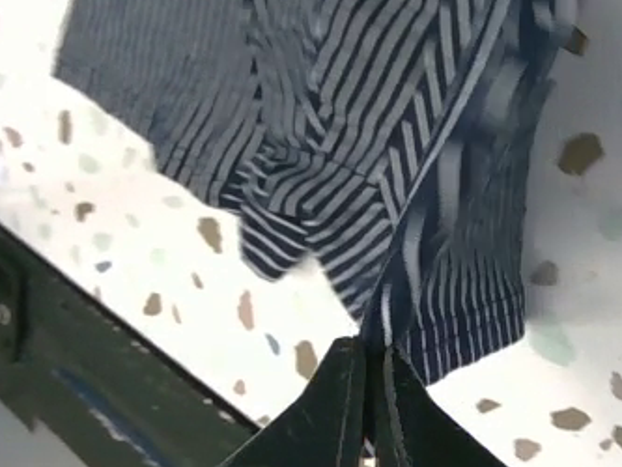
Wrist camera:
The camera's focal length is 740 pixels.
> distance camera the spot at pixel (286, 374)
33.9 cm.
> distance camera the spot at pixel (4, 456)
55.9 cm.
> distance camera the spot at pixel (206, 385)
38.3 cm.
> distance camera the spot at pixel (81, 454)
47.7 cm.
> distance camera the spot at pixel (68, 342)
46.7 cm.
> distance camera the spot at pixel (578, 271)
23.4 cm.
